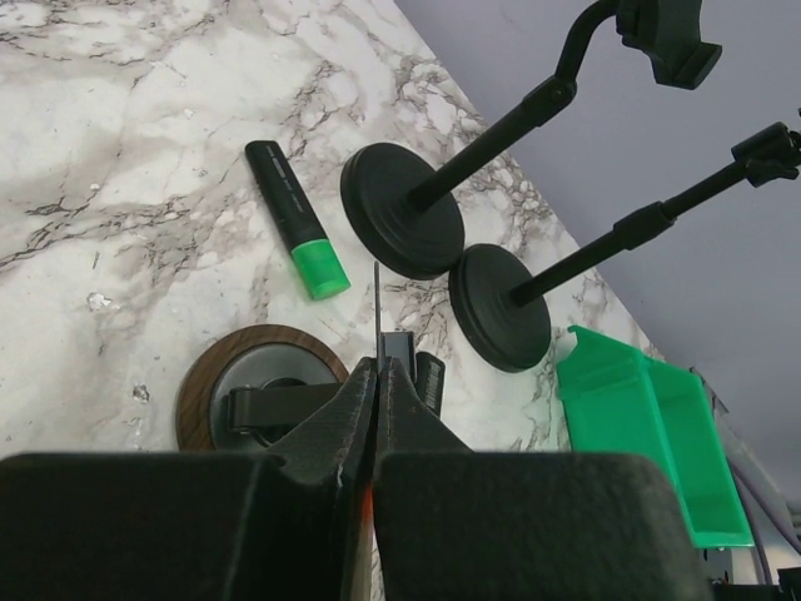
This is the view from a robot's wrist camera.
- max dimension of the green marker (cm): 10.5
- the green marker physical width (cm): 2.4
- foreground pick, the small stand at (496, 297) vs the green marker: green marker
- the brown disc at (193, 428) ↔ the small stand at (496, 297) distance (cm): 24.8
- the brown disc depth from viewpoint (cm): 21.7
